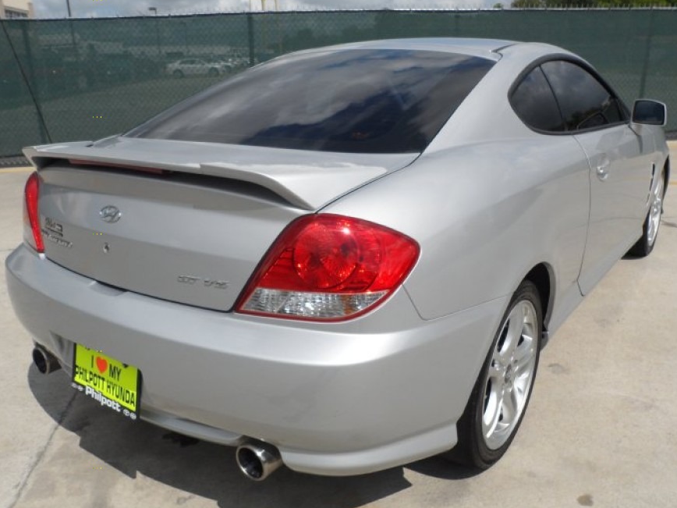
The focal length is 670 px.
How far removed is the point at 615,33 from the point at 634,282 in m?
7.13

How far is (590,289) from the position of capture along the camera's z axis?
328 centimetres

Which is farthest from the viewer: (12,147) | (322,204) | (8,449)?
(12,147)

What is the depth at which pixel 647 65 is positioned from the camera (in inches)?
402

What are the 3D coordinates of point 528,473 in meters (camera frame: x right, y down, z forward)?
(0.68, 0.78, 2.37)

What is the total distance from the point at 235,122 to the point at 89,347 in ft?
3.28

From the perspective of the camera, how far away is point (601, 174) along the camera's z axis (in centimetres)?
309

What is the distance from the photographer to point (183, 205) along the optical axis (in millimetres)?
1928

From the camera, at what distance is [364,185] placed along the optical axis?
188 cm

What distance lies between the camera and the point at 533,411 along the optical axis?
2782mm

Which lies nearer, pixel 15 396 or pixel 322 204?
pixel 322 204

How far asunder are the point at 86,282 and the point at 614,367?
237 cm

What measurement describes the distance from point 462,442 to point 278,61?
202 cm

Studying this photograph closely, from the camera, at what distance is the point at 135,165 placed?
200cm

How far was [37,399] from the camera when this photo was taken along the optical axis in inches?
117

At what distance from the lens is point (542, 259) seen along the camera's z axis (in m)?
2.43

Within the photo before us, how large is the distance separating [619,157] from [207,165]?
7.73ft

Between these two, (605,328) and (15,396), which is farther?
(605,328)

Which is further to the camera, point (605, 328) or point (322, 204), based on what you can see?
point (605, 328)

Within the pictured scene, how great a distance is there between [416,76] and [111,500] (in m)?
1.91

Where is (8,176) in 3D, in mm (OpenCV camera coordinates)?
(-4226, -988, 8533)

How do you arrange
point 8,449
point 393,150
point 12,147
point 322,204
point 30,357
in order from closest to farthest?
point 322,204 → point 393,150 → point 8,449 → point 30,357 → point 12,147

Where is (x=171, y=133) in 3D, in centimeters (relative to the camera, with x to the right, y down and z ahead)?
(-66, -48, 263)
